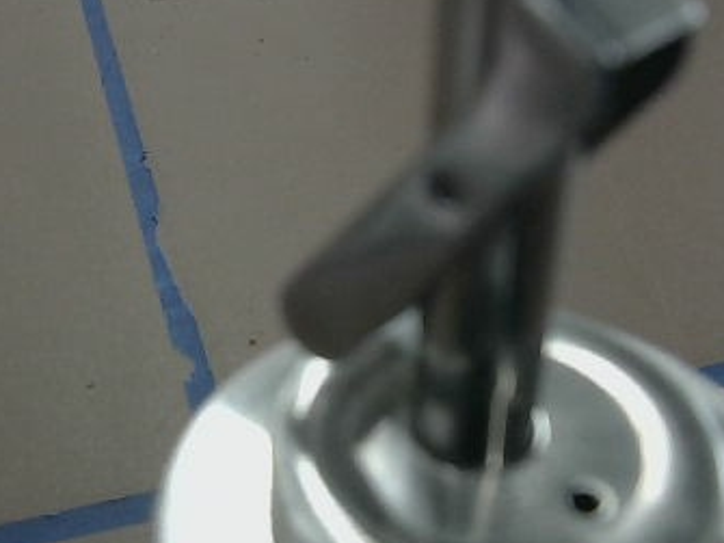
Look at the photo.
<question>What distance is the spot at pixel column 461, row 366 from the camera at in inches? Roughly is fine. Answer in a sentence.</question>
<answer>That's 7 inches.</answer>
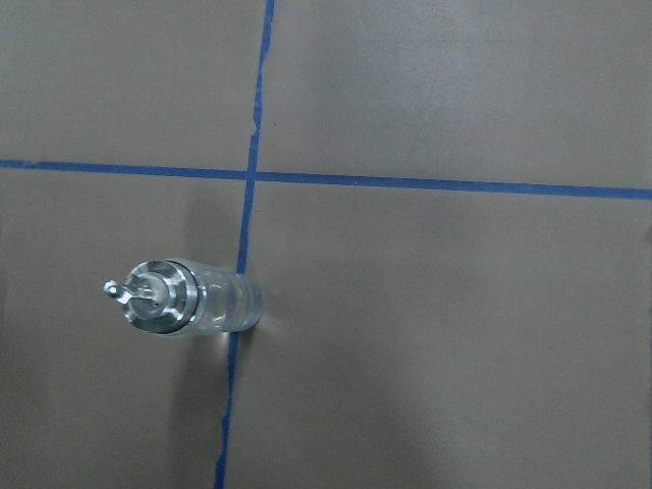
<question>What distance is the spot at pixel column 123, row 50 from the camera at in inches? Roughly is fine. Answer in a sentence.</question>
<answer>That's 21 inches.</answer>
